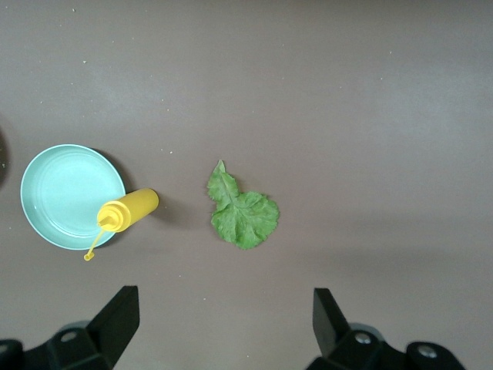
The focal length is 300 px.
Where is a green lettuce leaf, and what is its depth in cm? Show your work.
Location: (245, 217)
Endpoints: (208, 189), (267, 235)
Apparent span = sqrt((267 - 208)**2 + (235 - 189)**2) = 75 px
Physical span ~ 14.0 cm
Distance = focal length * physical span / apparent span = 300 * 14.0 / 75 = 56.0 cm
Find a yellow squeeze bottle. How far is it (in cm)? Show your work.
Location: (117, 215)
Endpoints: (103, 204), (123, 230)
Apparent span = sqrt((123 - 103)**2 + (230 - 204)**2) = 33 px
Physical span ~ 4.6 cm
Distance = focal length * physical span / apparent span = 300 * 4.6 / 33 = 41.8 cm
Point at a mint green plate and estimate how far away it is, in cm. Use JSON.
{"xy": [69, 180], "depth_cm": 56.3}
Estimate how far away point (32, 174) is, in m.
0.554
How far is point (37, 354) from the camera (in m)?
0.103
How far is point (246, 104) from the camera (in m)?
0.535
